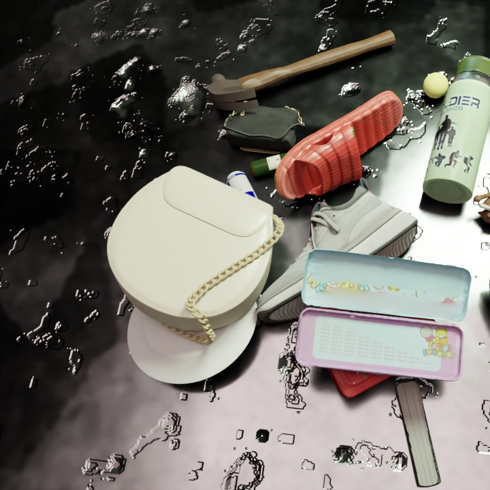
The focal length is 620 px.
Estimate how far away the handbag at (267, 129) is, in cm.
99.2
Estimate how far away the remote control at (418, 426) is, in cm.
82.7
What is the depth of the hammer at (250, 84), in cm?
102.5
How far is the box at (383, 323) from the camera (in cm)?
78.2
